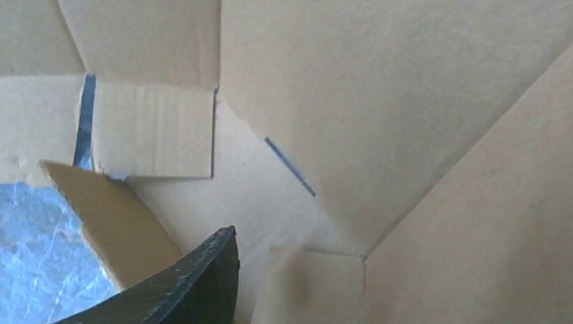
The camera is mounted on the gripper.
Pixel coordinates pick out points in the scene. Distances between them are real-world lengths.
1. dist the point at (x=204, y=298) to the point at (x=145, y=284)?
The straight-line distance between the point at (x=204, y=298) and the point at (x=145, y=284) is 13 millimetres.
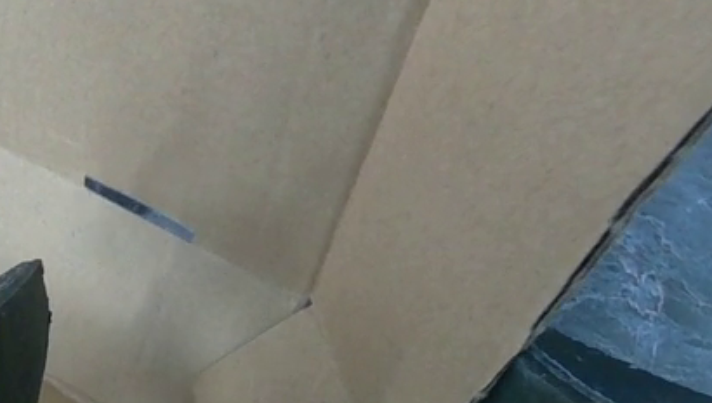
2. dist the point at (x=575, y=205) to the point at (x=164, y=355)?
The straight-line distance between the point at (x=575, y=205) and the point at (x=164, y=355) is 113 millimetres.
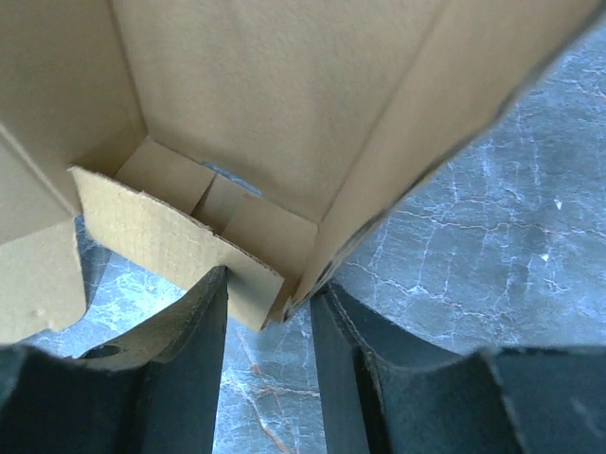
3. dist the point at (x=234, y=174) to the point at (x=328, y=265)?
The straight-line distance between the point at (x=234, y=174) and the point at (x=328, y=265) is 76 millimetres.
